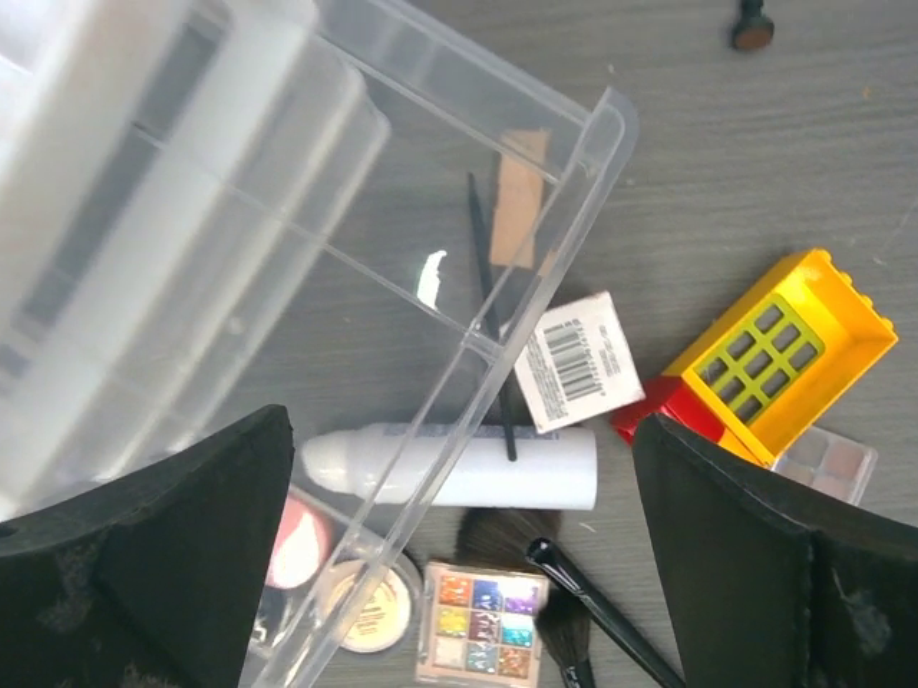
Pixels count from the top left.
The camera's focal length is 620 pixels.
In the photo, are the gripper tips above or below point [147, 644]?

Above

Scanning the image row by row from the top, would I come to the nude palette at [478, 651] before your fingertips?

No

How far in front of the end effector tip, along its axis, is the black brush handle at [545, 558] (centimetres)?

5.3 centimetres

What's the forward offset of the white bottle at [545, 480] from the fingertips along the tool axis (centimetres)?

7.0 centimetres

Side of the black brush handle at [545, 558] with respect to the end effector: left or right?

Right

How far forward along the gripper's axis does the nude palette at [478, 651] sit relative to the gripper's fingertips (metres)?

0.015 metres

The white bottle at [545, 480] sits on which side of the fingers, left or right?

Right

